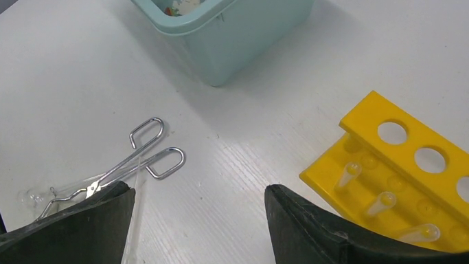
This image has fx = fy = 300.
Q: Estimate how much forward motion is left before the fingertips draw level with the tub at (244, 29). Give it in inches. Tell me briefly.
A: Approx. 8.4 inches.
Q: If the jaws kept going straight ahead, would they pass within 1 inch of the tub at (244, 29)? (yes/no)
A: no
Q: Sideways, where's the dropper at (133, 243) compared to the fingertips? Give it in inches. Tell me briefly.
A: About 3.1 inches left.
Q: If the gripper were to line up with the yellow rack at (408, 174), would it shift left or right? Tell me briefly.
A: Right, that's it.
Q: the depth at the dropper at (133, 243)? Give it in inches. Answer in a sentence.
A: It's roughly 13.7 inches from the lens.
